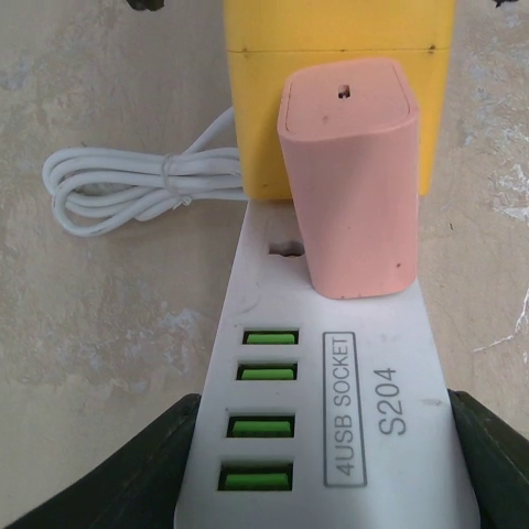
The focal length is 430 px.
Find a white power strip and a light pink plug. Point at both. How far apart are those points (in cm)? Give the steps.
White power strip: pixel (339, 402), depth ≈ 8.3 cm
Light pink plug: pixel (347, 118), depth ≈ 8.0 cm
Offset across the image ≈ 5.4 cm
Depth offset = 8.3 - 8.0 = 0.3 cm
Straight-line distance = √(offset across the image² + depth offset²) = √(5.4² + 0.3²) = 5.4 cm
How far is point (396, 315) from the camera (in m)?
0.10
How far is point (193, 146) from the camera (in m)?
0.28
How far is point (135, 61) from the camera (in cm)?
31.4
